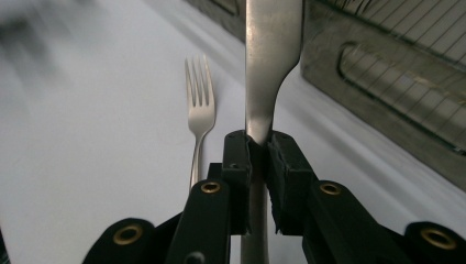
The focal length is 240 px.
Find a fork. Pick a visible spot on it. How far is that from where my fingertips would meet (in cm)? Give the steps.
Where the fingertips would meet: at (251, 146), depth ~ 11.2 cm
Fork: at (199, 88), depth ~ 21.0 cm
Forward = object depth - fingertip depth = 21.0 - 11.2 = 9.8 cm
Right of the fingertips ~ -3.8 cm
Down from the fingertips ~ -4.5 cm
Straight-line distance = sqrt(forward**2 + right**2 + down**2) = sqrt(9.8**2 + (-3.8)**2 + (-4.5)**2) = 11.4 cm
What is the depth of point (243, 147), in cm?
8.2
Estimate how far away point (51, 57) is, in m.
0.277
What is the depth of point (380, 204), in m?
0.145
